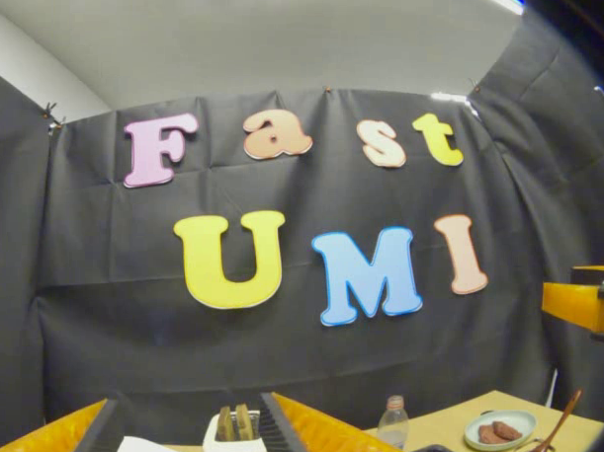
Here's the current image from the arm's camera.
the camera and the spot at x=192, y=430 more than 50 cm apart? -> yes
Depth check: is the spot at x=256, y=140 in front of the spot at x=157, y=435 from the camera's point of view? -> no
For this photo, is the spot at x=30, y=258 or the spot at x=47, y=60 closer to the camera? -> The spot at x=30, y=258 is nearer.
Estimate depth: the spot at x=215, y=34. -> Estimated at 219.0 cm.
i need the depth for the spot at x=233, y=197 -> Somewhere near 103.2 cm.
